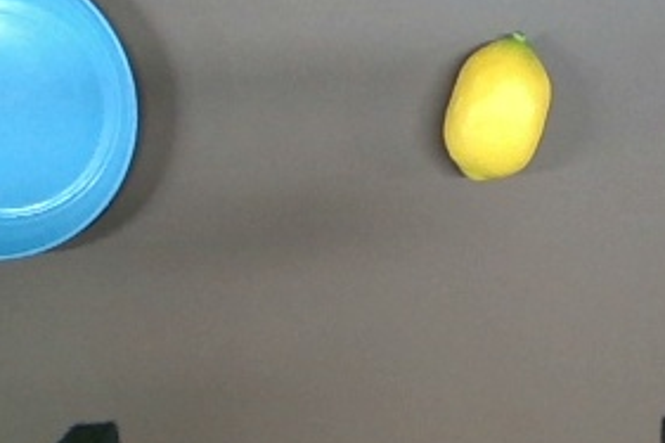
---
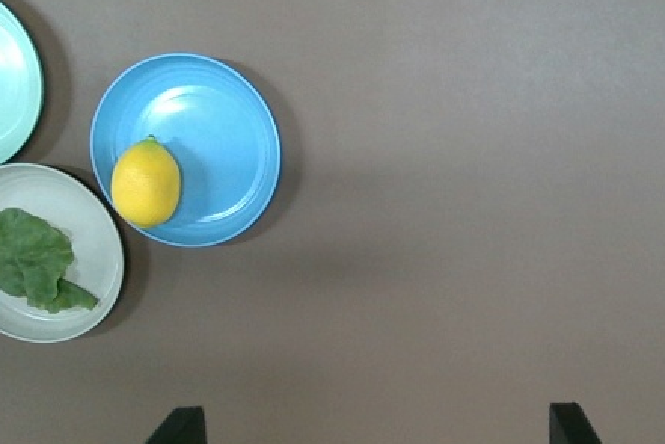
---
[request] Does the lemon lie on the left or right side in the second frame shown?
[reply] left
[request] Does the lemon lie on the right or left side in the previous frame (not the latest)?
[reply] right
